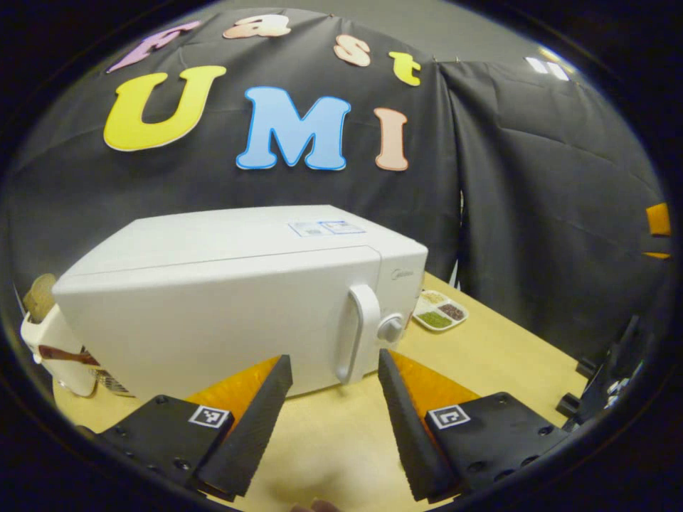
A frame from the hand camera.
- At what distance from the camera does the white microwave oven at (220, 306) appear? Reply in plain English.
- Along the camera's viewing axis, the white microwave oven at (220, 306) is 19.1 centimeters out.
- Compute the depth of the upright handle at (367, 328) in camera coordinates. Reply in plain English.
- The upright handle at (367, 328) sits 24.7 centimeters from the camera.
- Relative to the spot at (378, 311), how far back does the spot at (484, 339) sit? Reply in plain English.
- Taking the spot at (378, 311) as the reference, the spot at (484, 339) is farther away by 24.3 centimeters.
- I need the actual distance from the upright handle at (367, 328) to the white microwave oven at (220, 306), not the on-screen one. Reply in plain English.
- Going straight from the upright handle at (367, 328) to the white microwave oven at (220, 306) covers 16.2 centimeters.
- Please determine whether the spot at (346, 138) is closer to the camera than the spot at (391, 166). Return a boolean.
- true
